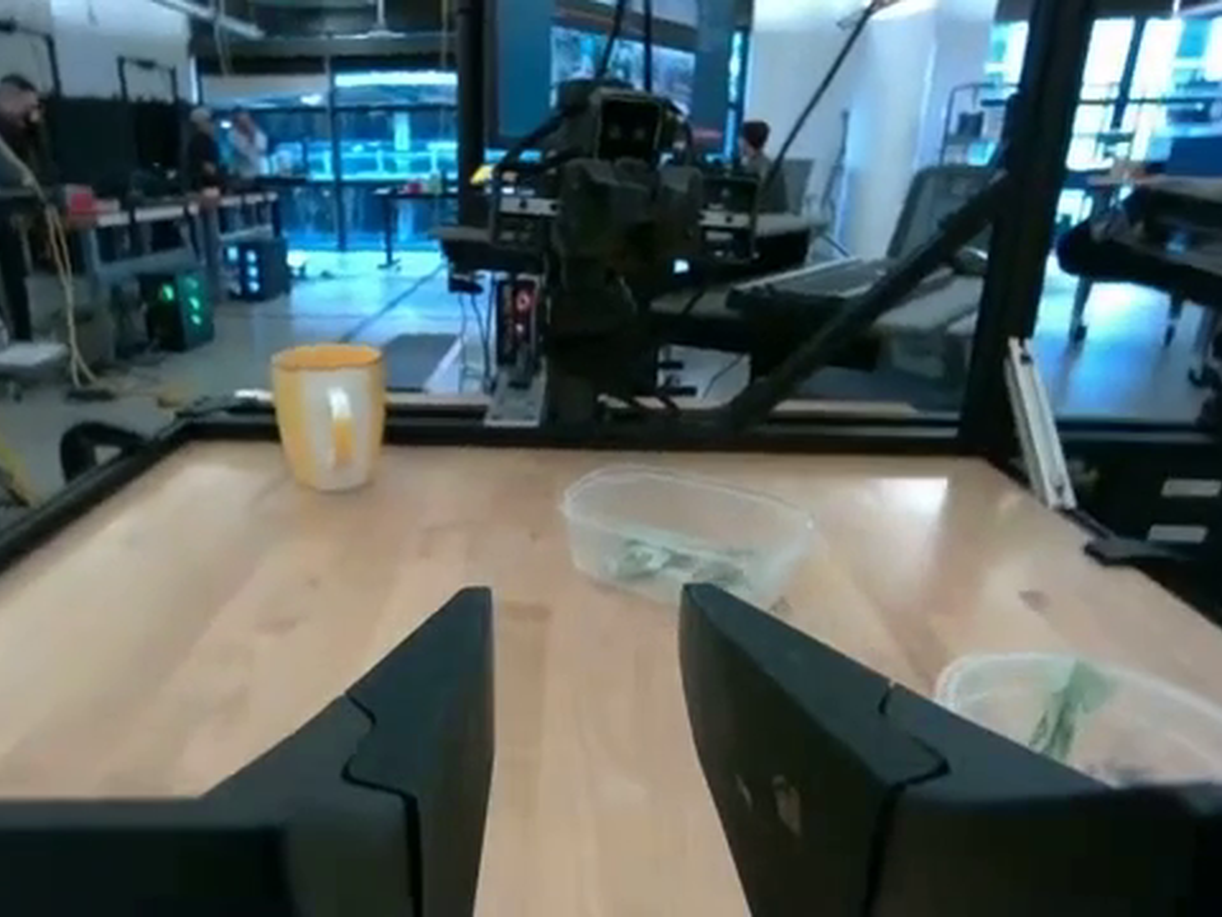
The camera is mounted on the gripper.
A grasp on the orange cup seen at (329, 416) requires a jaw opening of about 82 millimetres.
